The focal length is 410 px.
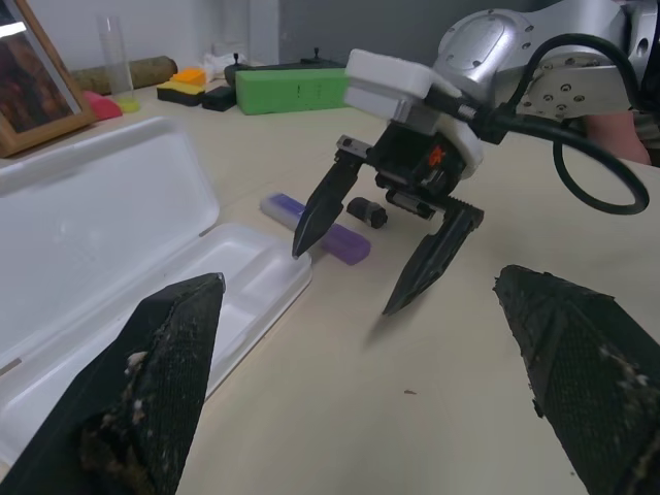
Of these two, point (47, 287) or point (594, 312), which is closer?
point (594, 312)

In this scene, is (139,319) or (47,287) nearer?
(139,319)

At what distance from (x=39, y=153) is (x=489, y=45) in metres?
0.492

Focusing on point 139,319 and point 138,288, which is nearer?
point 139,319

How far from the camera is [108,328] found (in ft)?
0.826

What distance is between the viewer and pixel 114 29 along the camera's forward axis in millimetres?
542

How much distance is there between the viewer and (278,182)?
1.412 ft

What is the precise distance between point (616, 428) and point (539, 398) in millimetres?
21

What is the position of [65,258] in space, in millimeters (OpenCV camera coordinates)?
(-157, 4, 242)

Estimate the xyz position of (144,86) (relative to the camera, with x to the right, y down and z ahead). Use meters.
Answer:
(-0.310, -0.282, 0.688)

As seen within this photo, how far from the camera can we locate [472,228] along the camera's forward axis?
0.811 ft

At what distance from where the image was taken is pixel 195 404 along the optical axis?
0.079 m

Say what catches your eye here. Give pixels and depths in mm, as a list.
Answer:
- purple marker (347,244): 321 mm
- tiny dark block (365,213): 366 mm

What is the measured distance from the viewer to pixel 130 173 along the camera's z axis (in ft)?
0.911

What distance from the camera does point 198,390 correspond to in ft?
0.268

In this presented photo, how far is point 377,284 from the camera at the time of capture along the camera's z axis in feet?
0.989

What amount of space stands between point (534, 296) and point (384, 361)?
6.69 inches

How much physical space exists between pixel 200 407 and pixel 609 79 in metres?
0.267
